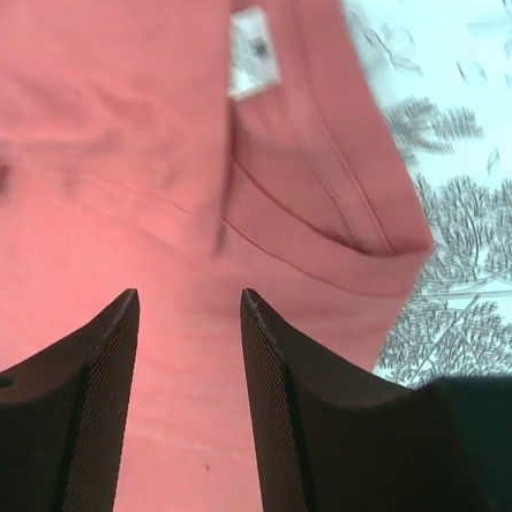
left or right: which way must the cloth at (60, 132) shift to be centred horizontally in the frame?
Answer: right
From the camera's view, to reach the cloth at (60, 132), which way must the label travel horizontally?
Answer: left
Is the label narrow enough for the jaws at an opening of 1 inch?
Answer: yep
